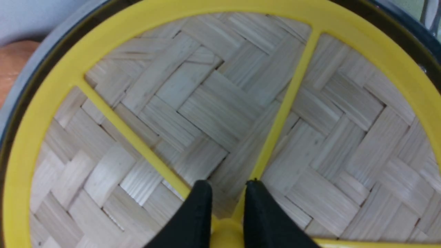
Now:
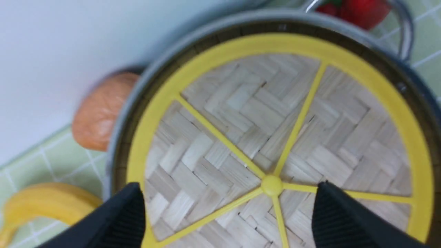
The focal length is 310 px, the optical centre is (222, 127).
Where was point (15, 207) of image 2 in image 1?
out of view
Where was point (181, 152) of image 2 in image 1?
[83, 174]
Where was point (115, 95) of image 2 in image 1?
[4, 74]
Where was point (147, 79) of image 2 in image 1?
[45, 51]
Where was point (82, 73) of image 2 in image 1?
out of view
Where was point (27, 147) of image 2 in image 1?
out of view
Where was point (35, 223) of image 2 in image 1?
out of view
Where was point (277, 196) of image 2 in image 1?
out of view
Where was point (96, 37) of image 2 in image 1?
out of view
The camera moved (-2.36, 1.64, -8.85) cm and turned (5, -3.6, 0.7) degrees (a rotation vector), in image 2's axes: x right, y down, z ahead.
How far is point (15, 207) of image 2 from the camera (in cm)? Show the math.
Match in image 1: out of view, so can't triangulate
Depth by eye ~ 31.9 cm
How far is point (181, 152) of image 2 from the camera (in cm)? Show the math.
Match in image 1: (83, 174)
Lens distortion: small
With the camera's turn undone = (83, 174) rotated by (-5, 3.6, -0.7) degrees = (104, 202)
Parallax in x = 104 - 181 = -77 px
Pixels from centre = 104 - 222 = -118 px
Depth = (focal length * move right - pixels from centre * move ahead) / parallax = (310 * (-2.36) - (-118) * (-8.85)) / (-77) = (-731.6 - 1044.3) / (-77) = -1775.9 / (-77) = 23.1 cm
